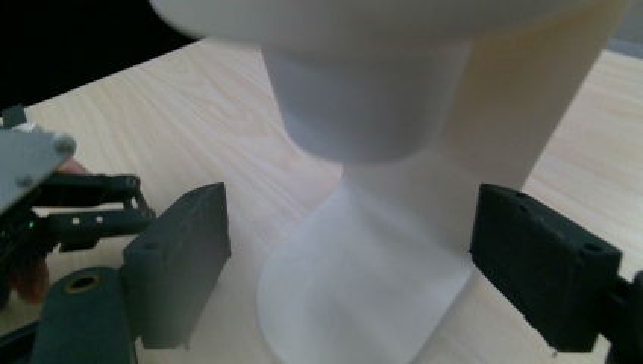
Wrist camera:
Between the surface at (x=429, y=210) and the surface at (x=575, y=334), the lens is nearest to the surface at (x=575, y=334).
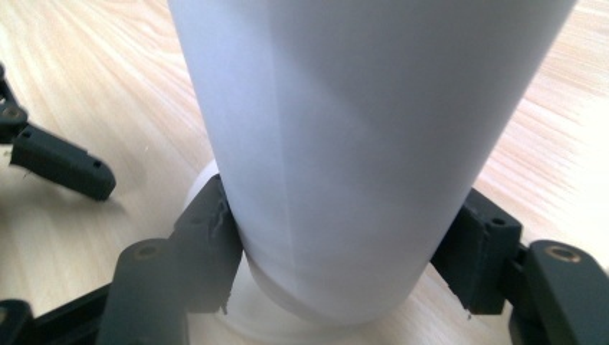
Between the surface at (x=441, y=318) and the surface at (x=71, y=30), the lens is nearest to the surface at (x=441, y=318).
